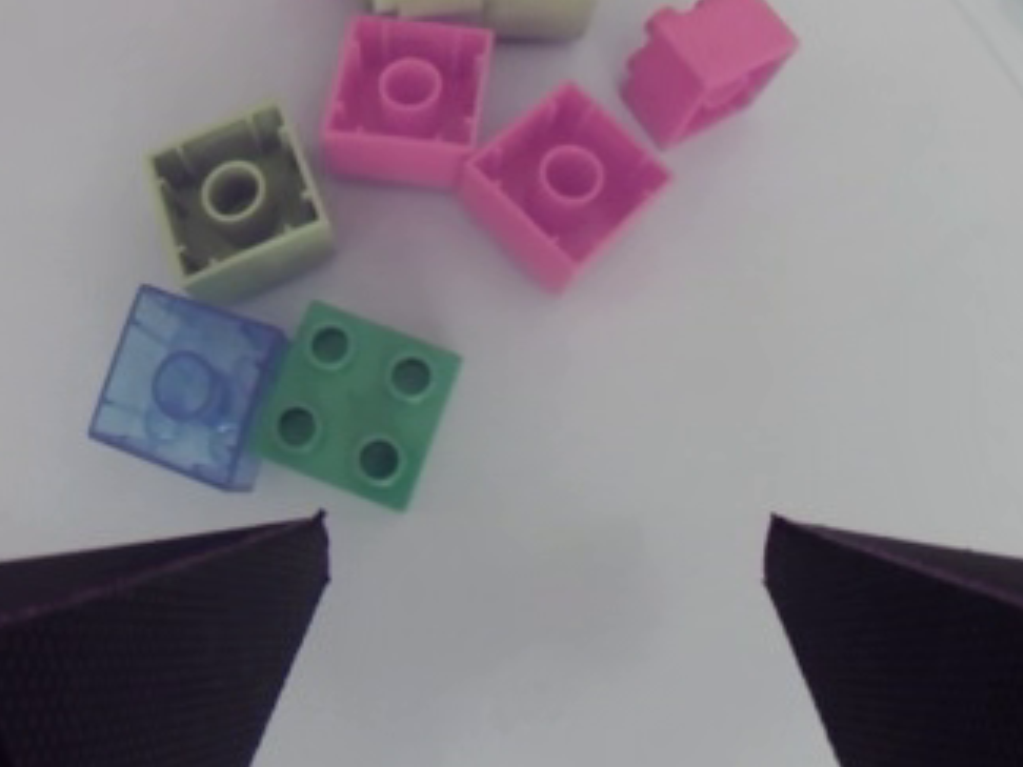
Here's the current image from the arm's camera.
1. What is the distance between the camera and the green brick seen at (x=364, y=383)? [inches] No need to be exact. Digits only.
5
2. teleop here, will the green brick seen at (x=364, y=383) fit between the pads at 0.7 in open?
No
